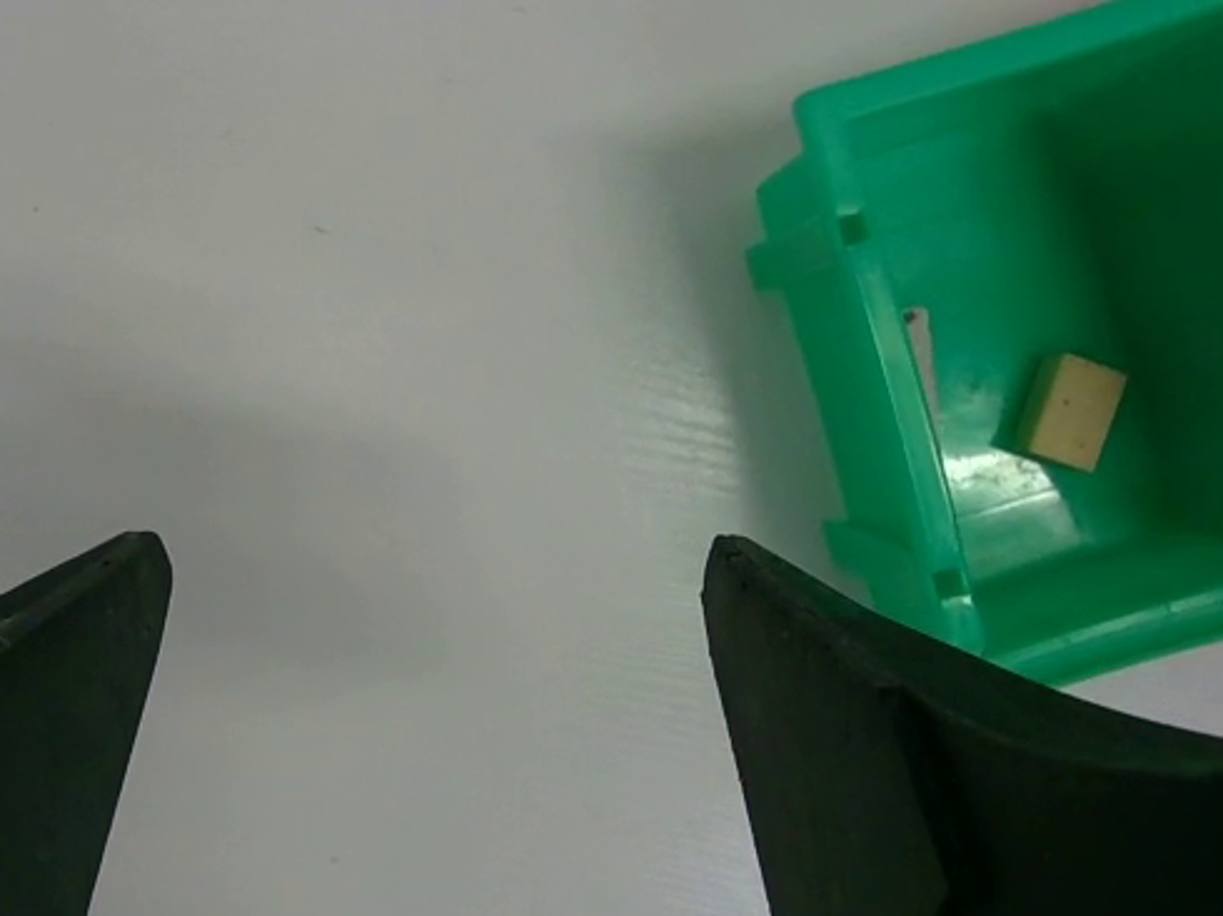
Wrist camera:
The true width of the beige block at (1074, 398) is 1 inch.
The beige block at (1074, 398) appears at a camera distance of 11 inches.
